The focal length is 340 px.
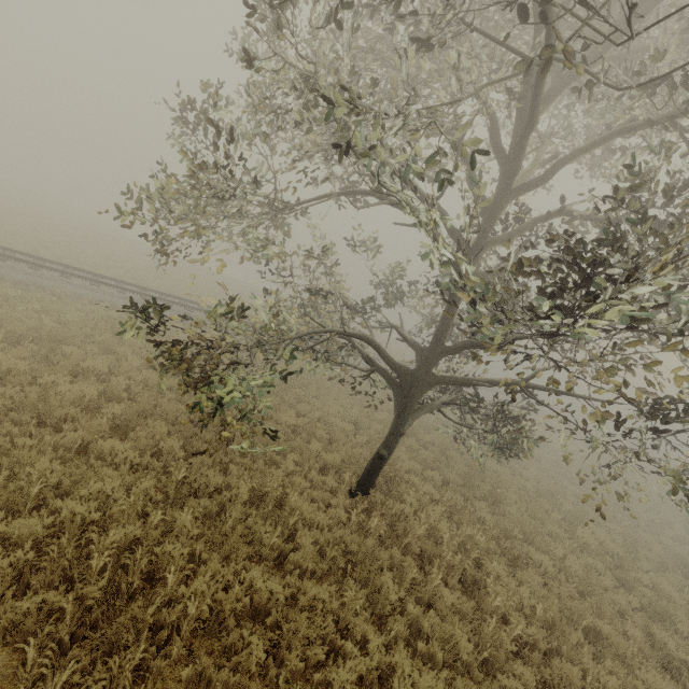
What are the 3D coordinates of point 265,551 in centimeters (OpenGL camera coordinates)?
(-144, -377, -627)

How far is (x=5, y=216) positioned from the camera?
2453cm

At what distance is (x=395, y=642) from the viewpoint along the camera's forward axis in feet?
19.0

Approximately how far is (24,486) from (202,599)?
10.8ft

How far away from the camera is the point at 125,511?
5.57 metres

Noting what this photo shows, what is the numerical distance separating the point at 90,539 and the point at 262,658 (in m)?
3.04

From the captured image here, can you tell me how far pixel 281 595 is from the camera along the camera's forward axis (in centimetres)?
516

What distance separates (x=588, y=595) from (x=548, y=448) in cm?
1538

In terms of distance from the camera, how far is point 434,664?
563 centimetres

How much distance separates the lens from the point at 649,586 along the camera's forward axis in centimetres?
1088

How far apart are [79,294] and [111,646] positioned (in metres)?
14.9

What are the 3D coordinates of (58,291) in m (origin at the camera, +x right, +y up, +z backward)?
(-11.60, 2.16, -13.98)

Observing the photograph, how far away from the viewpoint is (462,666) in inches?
231

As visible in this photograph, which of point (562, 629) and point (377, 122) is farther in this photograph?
point (562, 629)

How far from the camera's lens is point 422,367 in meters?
8.72

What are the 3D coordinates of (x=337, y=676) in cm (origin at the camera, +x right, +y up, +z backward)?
(-9, -437, -453)

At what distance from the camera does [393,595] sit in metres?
6.02

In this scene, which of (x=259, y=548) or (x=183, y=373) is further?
(x=183, y=373)

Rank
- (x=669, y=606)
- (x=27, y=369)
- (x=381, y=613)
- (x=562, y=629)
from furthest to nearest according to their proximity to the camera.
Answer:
(x=669, y=606), (x=27, y=369), (x=562, y=629), (x=381, y=613)

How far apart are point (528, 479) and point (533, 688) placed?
11.7m

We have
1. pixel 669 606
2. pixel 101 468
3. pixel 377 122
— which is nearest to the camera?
pixel 377 122

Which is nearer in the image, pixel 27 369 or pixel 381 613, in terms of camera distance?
pixel 381 613
